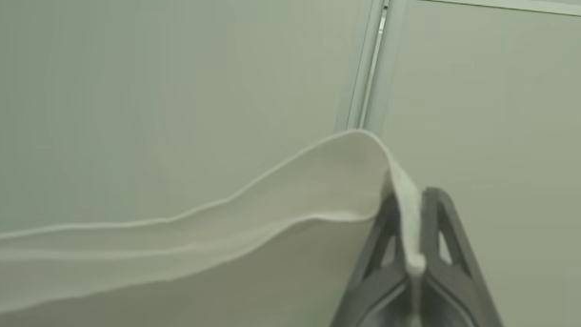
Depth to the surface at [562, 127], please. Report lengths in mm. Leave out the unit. 642
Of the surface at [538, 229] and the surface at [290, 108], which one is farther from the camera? surface at [290, 108]
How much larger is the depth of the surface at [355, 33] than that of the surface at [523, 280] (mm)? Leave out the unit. 173
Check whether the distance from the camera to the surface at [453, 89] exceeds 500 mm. Yes.
